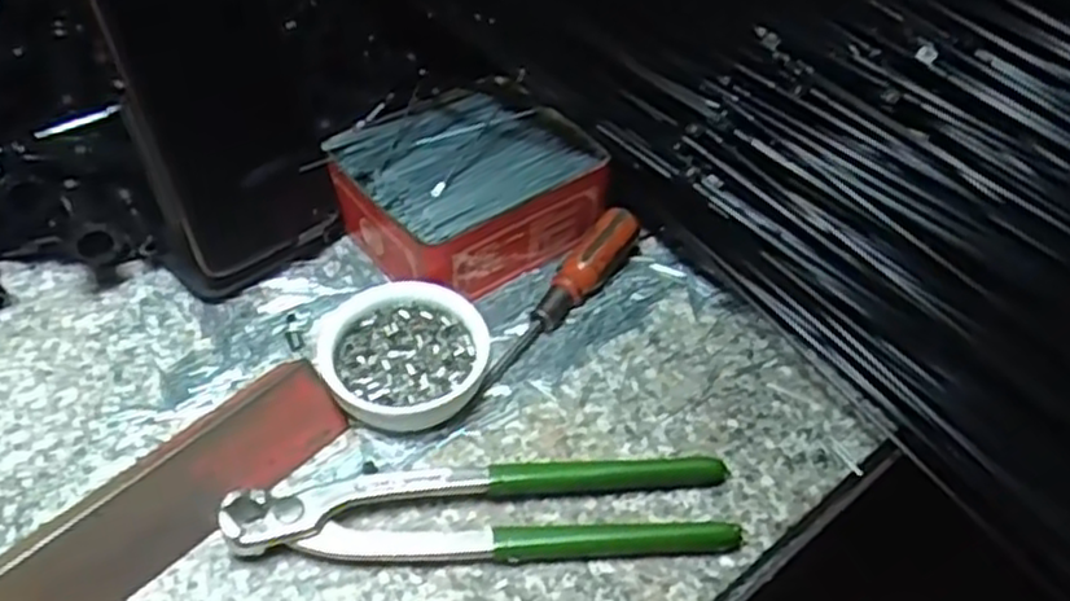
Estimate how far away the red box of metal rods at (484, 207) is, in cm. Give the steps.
Edge pixels: (328, 168), (609, 168)
Physical span across the line of sight ≈ 14.5 cm
Span in pixels = 609 - 328 = 281 px
Focal length ≈ 920 px
Depth = focal length · physical span / span in pixels = 920 · 14.5 / 281 = 47.5 cm
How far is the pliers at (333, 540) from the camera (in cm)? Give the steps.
Edge pixels: (226, 540), (736, 524)
Physical span across the line of sight ≈ 20.5 cm
Span in pixels = √((736 - 226)² + (540 - 524)²) = 510 px
Depth = focal length · physical span / span in pixels = 920 · 20.5 / 510 = 37.0 cm
